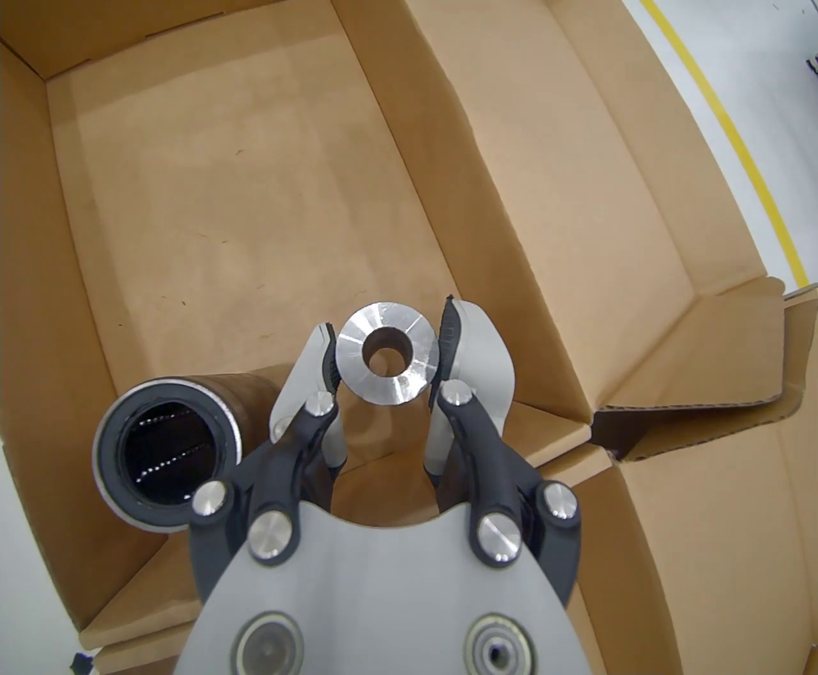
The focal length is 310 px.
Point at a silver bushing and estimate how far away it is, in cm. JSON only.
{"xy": [356, 349], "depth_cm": 11.1}
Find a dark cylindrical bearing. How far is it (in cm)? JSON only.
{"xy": [170, 447], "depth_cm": 11.0}
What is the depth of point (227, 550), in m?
0.061
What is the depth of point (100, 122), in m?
0.176
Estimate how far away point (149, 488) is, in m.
0.101
